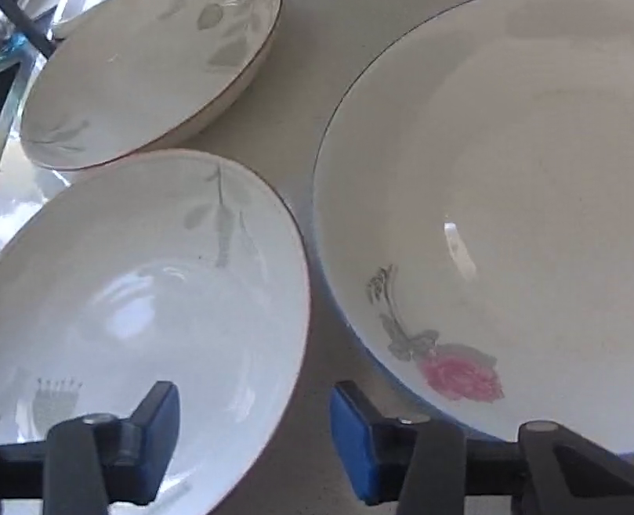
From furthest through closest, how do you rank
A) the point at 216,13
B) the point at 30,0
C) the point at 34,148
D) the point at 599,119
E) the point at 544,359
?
the point at 30,0 > the point at 216,13 > the point at 34,148 > the point at 599,119 > the point at 544,359

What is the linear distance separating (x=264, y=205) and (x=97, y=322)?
10.6 cm

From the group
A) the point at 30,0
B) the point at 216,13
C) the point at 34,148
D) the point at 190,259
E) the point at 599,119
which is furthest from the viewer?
the point at 30,0

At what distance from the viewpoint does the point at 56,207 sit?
0.268m

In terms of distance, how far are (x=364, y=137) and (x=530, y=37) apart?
0.086 m

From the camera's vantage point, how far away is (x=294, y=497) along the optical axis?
0.197m

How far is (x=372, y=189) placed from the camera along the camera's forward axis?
0.232 meters

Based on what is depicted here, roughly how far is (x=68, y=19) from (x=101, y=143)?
19.0 centimetres

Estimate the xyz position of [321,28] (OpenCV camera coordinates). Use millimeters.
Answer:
(5, -136, 326)

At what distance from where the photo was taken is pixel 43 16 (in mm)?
504

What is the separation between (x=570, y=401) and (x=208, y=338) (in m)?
0.146

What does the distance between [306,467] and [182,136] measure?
0.174 m

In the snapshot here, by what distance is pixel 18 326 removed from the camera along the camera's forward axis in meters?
0.258

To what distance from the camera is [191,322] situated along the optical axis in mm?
248

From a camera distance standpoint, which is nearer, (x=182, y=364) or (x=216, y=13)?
(x=182, y=364)

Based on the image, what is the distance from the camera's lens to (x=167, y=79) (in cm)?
35.1

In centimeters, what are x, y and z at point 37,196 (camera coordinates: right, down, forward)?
(-18.2, -4.1, 34.6)

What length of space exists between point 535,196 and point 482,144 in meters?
0.035

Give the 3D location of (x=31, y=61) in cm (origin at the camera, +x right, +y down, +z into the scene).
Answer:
(-25.5, -18.0, 45.7)

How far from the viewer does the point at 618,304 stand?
18.8 centimetres

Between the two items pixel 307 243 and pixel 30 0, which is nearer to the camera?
pixel 307 243

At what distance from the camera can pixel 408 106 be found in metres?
0.243

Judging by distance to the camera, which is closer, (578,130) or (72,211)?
(578,130)
